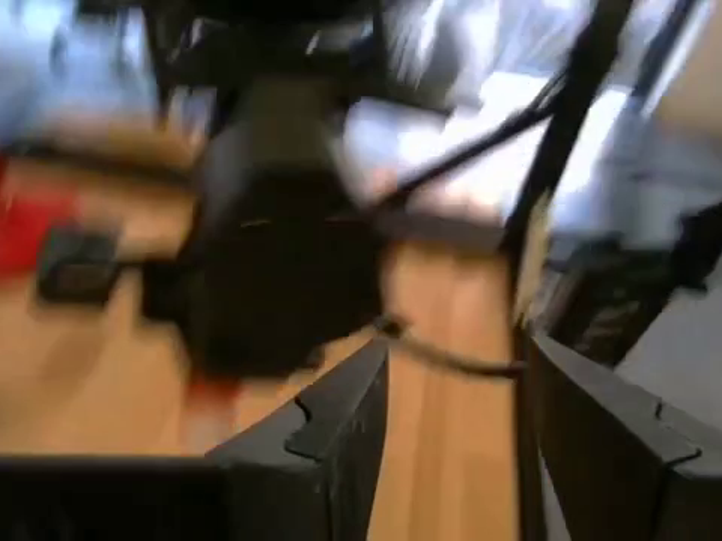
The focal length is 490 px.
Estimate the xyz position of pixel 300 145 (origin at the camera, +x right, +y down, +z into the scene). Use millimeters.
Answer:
(-18, -37, 147)

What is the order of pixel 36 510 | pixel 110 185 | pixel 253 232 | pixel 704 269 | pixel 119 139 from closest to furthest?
pixel 36 510 < pixel 253 232 < pixel 704 269 < pixel 110 185 < pixel 119 139

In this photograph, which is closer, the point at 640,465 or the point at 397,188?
the point at 640,465

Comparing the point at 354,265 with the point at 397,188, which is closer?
the point at 354,265

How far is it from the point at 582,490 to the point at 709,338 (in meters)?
2.135

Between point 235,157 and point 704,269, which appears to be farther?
point 704,269

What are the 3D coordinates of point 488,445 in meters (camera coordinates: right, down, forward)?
(0.128, 0.175, 0.475)

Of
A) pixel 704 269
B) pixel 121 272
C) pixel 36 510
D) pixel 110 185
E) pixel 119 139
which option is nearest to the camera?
pixel 36 510

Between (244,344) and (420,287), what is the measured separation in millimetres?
462

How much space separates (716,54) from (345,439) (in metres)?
3.433

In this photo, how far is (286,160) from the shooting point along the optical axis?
0.465 feet

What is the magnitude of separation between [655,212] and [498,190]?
76.86 inches

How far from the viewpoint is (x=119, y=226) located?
65.8cm

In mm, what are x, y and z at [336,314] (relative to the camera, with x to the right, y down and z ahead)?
(-8, 16, 173)

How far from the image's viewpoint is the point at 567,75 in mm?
474

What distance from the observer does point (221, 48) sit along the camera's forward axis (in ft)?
0.571

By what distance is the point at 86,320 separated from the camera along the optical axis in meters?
0.546

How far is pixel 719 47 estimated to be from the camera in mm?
2535

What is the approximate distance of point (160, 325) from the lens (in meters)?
0.263

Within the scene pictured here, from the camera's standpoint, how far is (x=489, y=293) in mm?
630

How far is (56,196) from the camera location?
689mm

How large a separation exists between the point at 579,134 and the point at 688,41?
285.3 centimetres

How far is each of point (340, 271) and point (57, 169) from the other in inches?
28.43
